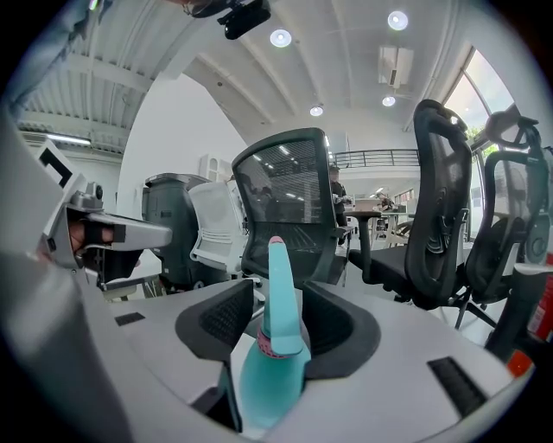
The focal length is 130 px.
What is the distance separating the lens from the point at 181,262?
884 mm

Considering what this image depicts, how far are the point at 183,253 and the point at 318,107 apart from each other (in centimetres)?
567.2

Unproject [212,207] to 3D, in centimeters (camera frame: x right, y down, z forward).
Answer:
(-42.5, -7.5, 80.7)

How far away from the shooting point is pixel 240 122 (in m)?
5.639

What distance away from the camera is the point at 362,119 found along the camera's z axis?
390.8 centimetres

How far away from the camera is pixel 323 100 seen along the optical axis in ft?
13.589

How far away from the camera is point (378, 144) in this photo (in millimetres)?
3852

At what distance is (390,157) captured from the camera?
11.881 feet

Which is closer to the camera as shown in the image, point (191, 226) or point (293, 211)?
point (293, 211)

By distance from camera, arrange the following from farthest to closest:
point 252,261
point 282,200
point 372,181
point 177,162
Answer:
1. point 372,181
2. point 177,162
3. point 252,261
4. point 282,200

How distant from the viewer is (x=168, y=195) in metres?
0.856

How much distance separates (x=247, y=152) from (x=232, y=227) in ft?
1.501

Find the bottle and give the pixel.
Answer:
[272,355]

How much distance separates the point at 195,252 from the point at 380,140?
6280 mm

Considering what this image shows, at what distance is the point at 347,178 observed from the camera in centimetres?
444.1

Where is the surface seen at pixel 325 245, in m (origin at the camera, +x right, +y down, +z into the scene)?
(0.180, 0.100, 0.471)

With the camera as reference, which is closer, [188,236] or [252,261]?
[252,261]

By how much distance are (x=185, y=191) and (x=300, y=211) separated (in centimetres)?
93.1
